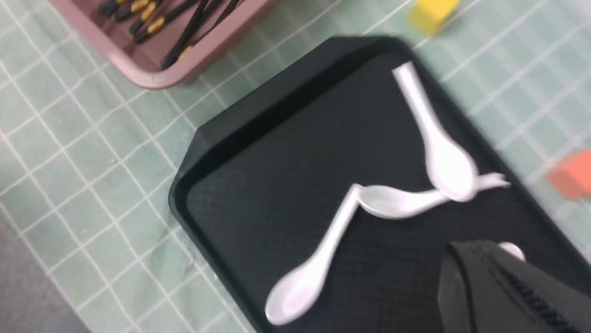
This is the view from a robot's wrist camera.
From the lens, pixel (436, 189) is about 42.3 cm away.
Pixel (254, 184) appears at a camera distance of 42.8 cm.
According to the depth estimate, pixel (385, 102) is 43.9 cm from the camera.
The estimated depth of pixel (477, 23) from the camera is 45.8 cm.
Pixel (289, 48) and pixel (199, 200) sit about 18.9 cm from each other.
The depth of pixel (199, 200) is 42.6 cm.
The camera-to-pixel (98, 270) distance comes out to 41.7 cm.
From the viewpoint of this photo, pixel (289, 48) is 45.3 cm away.
